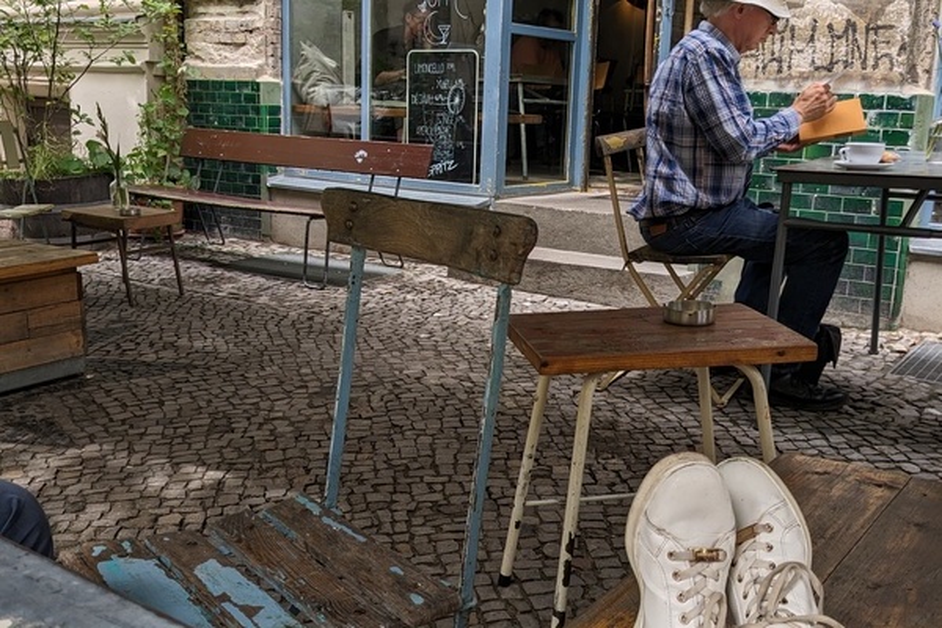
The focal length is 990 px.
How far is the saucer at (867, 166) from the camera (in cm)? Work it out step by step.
Edges: (832, 162), (892, 165)
Real span ≈ 23.4 cm
Span in pixels = sqrt((892 - 832)^2 + (165 - 162)^2) = 60 px
Depth = focal length * real span / span in pixels = 990 * 23.4 / 60 = 386.1 cm
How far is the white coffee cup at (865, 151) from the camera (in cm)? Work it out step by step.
Edges: (840, 152), (883, 154)
Real span ≈ 16.9 cm
Span in pixels = sqrt((883 - 840)^2 + (154 - 152)^2) = 43 px
Depth = focal length * real span / span in pixels = 990 * 16.9 / 43 = 389.1 cm
